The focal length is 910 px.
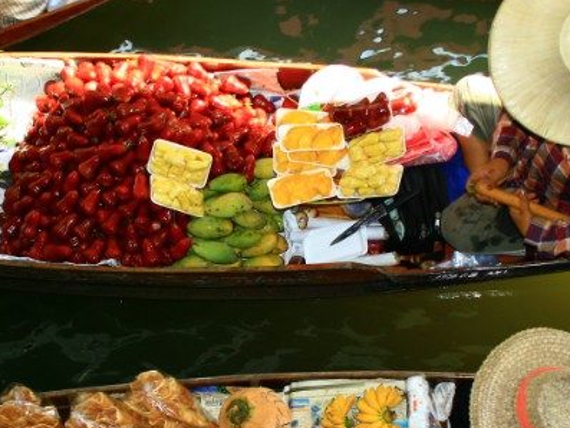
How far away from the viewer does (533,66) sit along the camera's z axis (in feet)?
13.9

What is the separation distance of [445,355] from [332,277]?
1.15 m

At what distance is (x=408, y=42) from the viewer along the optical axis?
23.2 feet

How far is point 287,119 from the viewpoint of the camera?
5333 mm

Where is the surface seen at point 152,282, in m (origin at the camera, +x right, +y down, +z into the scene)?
(-0.79, 0.41, 5.40)

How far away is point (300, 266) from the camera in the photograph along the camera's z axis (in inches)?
203

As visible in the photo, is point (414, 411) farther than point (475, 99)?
No

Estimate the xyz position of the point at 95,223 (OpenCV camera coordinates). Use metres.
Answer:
(-1.12, 0.06, 5.35)

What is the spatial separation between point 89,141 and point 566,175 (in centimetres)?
273

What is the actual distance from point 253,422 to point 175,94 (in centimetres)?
211

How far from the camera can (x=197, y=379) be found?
15.8ft

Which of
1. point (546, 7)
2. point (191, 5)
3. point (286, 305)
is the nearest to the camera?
point (546, 7)

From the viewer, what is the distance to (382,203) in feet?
17.1

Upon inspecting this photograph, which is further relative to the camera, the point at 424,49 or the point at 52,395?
the point at 424,49

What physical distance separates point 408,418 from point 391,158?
1.43m

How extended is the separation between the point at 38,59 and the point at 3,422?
2.50m

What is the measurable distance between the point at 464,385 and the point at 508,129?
1403 millimetres

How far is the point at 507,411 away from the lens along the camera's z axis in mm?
3851

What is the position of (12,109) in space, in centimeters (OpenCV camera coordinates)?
(-179, -68, 593)

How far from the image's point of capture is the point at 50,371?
5950 millimetres

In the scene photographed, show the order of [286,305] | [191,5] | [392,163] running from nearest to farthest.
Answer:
[392,163] → [286,305] → [191,5]

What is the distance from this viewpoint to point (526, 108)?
4.22 meters

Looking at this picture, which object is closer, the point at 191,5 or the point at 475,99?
the point at 475,99
